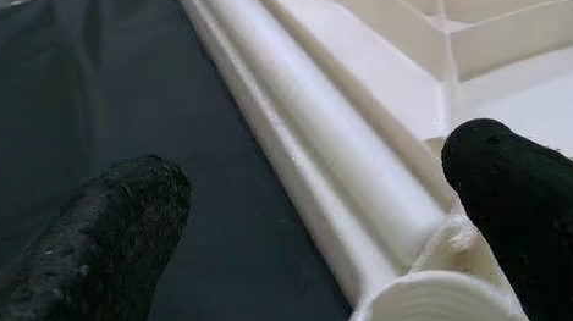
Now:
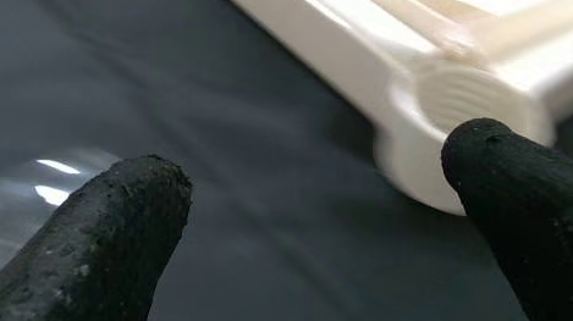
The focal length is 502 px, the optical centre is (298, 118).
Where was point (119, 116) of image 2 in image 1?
hidden
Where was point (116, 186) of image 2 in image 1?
on the gripper
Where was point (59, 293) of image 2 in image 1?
on the gripper
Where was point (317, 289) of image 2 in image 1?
out of view
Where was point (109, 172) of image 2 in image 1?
on the gripper
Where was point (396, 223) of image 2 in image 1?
out of view
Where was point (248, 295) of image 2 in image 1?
out of view
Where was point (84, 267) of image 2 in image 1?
on the gripper
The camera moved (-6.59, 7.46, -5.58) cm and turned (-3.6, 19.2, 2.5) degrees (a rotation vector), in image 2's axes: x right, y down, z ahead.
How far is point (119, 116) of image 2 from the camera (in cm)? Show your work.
In image 1: hidden, so can't triangulate
Depth by eye ≈ 21.9 cm
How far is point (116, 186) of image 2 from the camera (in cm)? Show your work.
In image 1: it moves with the camera, so can't triangulate
Depth by eye ≈ 8.1 cm
